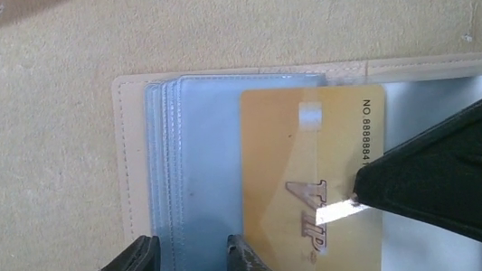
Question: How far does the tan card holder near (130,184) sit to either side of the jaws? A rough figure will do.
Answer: Left: 1 in

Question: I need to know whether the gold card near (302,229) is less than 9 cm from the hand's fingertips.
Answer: Yes

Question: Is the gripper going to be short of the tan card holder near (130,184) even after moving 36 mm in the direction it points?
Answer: No

